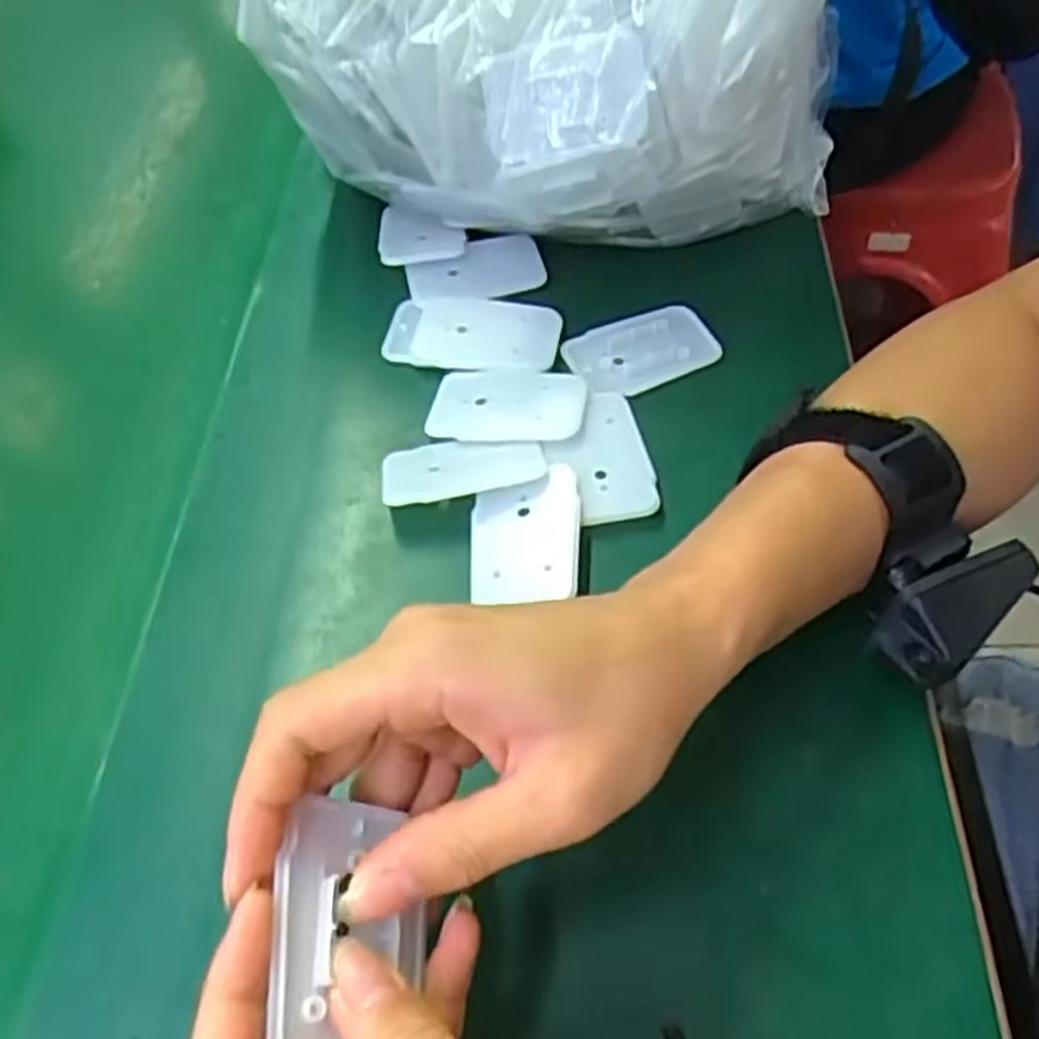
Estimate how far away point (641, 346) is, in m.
0.425
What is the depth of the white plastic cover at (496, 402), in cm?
40.5
